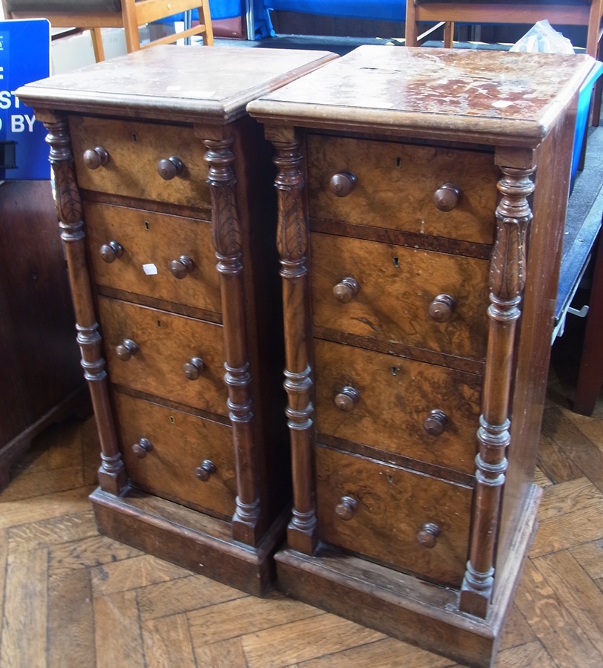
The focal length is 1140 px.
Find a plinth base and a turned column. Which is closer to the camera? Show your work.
Plinth base: pixel (188, 539), depth ~ 196.5 cm
Turned column: pixel (497, 386), depth ~ 159.0 cm
Comparison: 159.0 < 196.5
Closer to the camera: turned column
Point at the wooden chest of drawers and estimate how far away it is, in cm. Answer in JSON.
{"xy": [417, 326], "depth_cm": 164.6}
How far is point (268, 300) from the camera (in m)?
1.811
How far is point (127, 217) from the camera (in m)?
1.788
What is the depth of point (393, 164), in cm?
156.2
